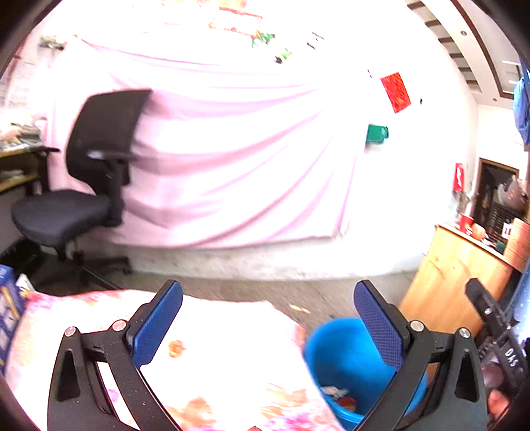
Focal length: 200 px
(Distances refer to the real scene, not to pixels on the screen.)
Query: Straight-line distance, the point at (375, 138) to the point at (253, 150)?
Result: 29.6 inches.
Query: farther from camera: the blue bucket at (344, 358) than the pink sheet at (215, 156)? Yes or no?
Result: No.
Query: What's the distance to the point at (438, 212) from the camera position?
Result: 71.0 inches.
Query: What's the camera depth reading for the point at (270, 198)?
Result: 40.7 inches.
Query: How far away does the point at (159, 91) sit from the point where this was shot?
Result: 27.1 inches.
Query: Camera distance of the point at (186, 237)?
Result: 38.6 inches.
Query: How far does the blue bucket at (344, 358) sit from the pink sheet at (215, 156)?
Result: 36.5 inches.
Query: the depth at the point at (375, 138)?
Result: 40.9 inches.
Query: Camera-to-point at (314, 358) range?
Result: 12.3 inches.
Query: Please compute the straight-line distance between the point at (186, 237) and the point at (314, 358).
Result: 33.4 inches.
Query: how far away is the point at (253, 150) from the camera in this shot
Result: 37.5 inches.
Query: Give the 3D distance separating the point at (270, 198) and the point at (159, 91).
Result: 30.6 inches.
